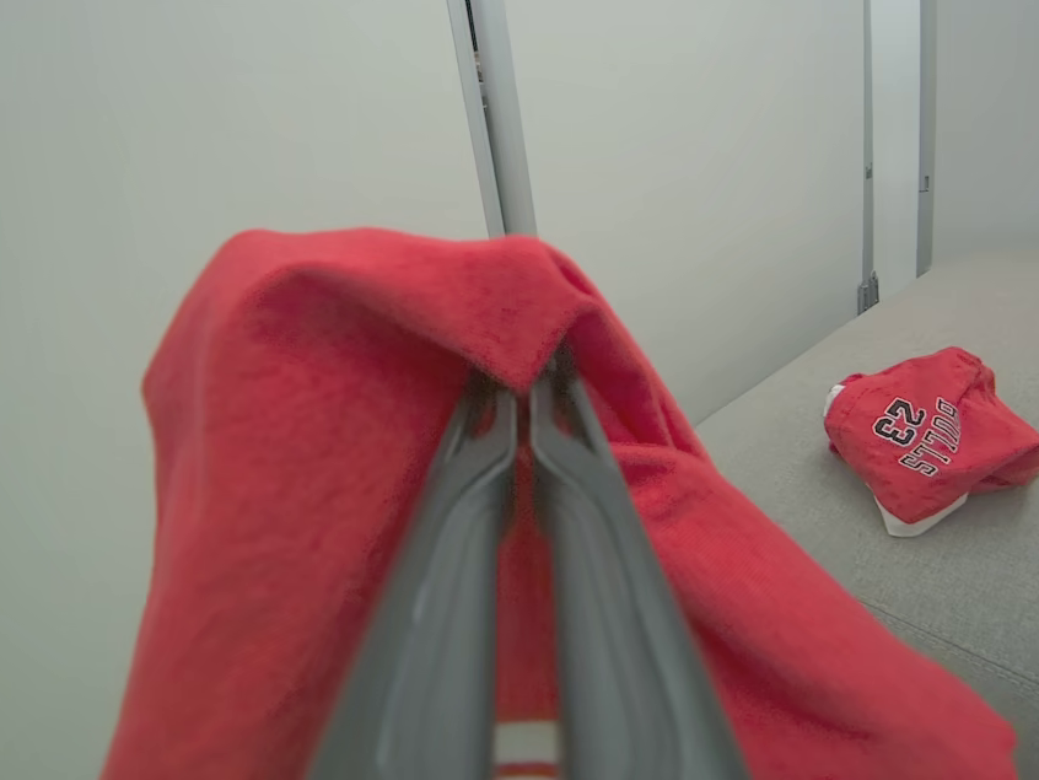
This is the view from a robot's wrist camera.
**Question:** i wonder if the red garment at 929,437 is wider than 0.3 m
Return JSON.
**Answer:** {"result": false}

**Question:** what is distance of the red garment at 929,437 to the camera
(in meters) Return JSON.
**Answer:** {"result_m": 0.443}

